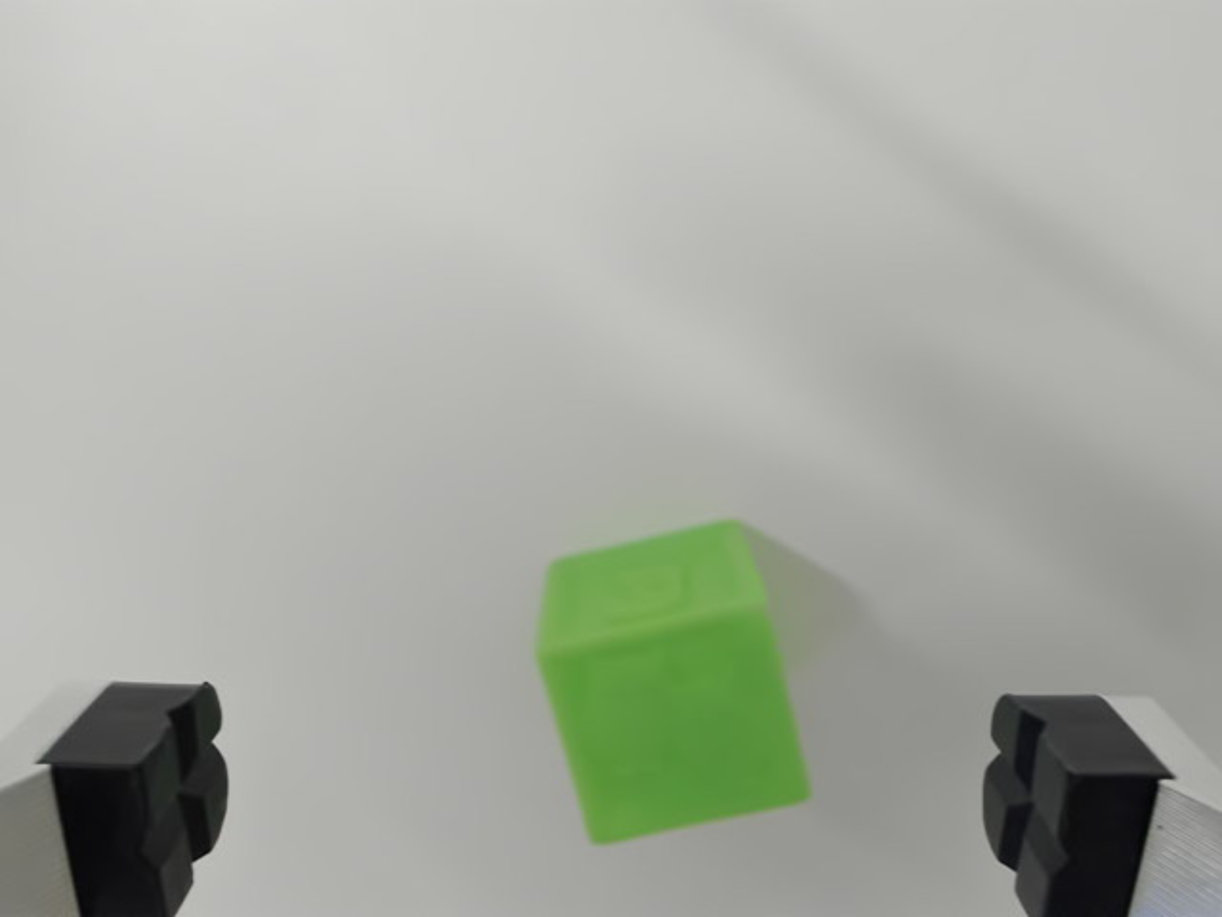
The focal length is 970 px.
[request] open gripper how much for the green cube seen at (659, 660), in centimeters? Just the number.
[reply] 4.9
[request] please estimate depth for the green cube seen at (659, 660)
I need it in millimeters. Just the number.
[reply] 204
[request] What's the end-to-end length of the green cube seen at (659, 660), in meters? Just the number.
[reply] 0.070
